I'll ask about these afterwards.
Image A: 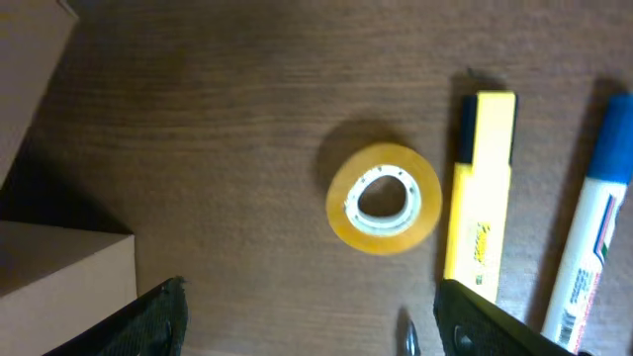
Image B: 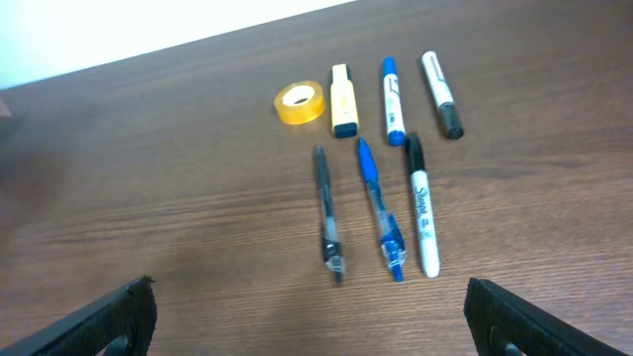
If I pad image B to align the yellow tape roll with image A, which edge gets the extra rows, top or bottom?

top

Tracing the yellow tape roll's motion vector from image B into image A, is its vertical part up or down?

down

